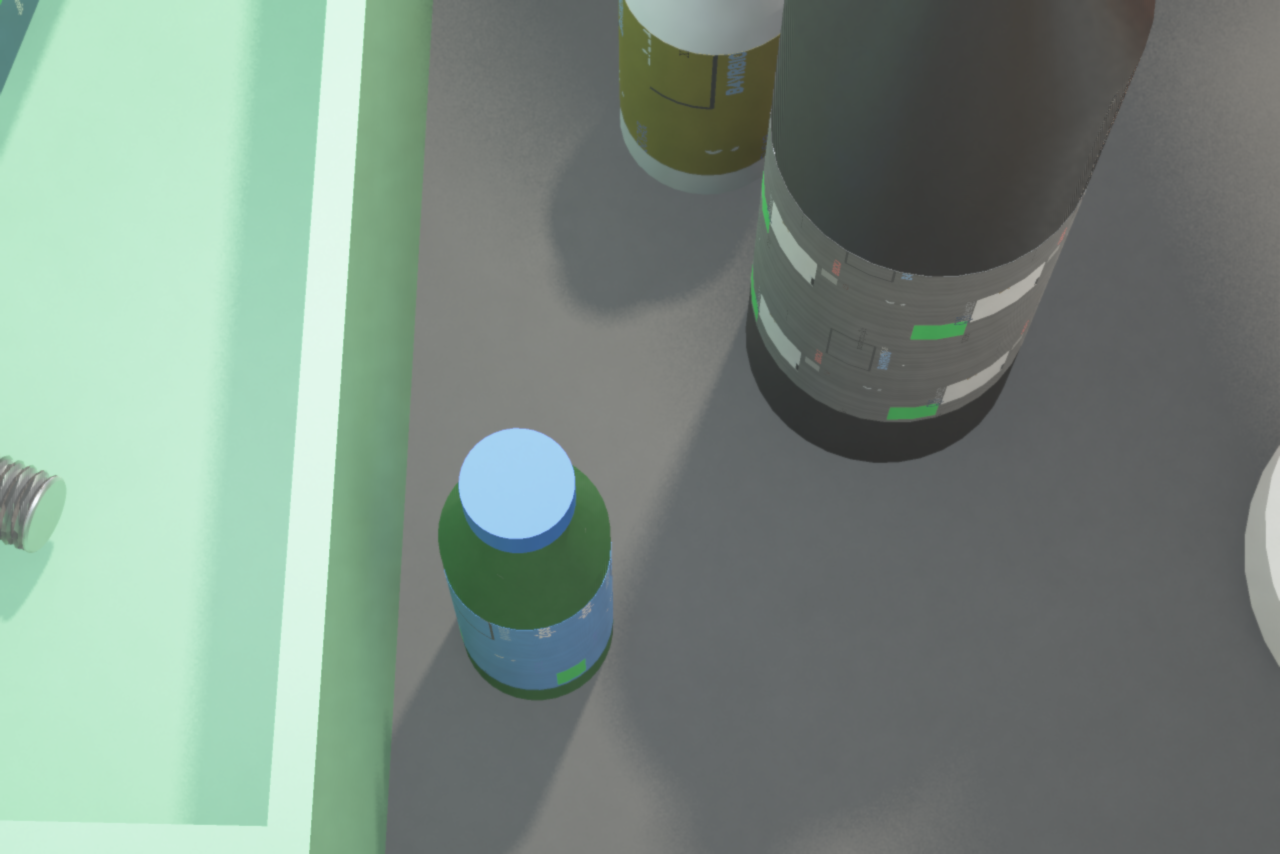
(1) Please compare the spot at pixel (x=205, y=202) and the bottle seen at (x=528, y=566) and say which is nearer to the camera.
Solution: the bottle seen at (x=528, y=566)
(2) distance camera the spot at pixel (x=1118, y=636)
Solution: 76.7 centimeters
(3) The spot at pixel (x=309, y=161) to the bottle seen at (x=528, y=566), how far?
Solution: 22.8 centimeters
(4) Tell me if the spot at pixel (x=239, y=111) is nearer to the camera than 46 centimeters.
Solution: no
